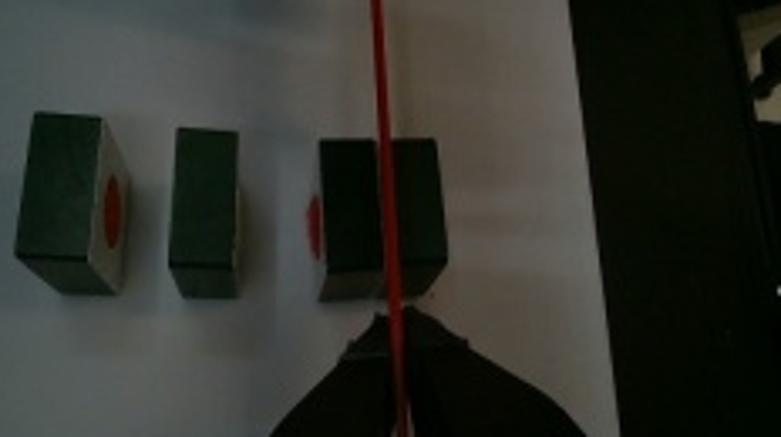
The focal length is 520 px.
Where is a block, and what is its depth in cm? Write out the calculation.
Pixel: (75, 210)
Endpoints: (22, 199), (126, 209)
Size in the image = √((126 − 22)² + (209 − 199)²) = 104 px
Actual size ≈ 3.1 cm
Distance = focal length × actual size / size in the image = 520 × 3.1 / 104 = 15.5 cm
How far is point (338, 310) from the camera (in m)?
0.19
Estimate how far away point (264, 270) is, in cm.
18.6
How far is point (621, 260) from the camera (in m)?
0.22
